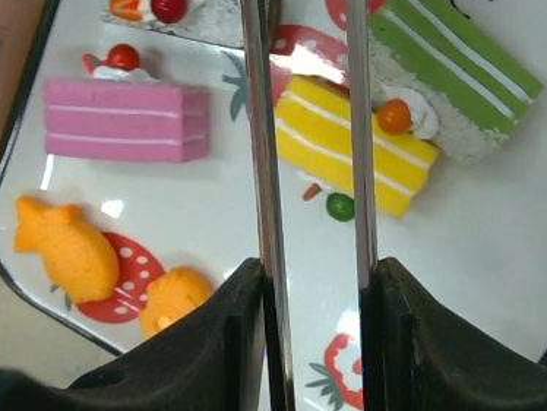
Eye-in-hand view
Question: If the green cake seen at <427, 50> slid sideways at a constant speed, which way, left or right, would get it out of the photo later?
Answer: left

Question: If someone looked at this image through the back of the sheet, on which side of the green cake seen at <427, 50> would they see the yellow cake seen at <313, 113>, right or left?
Answer: right

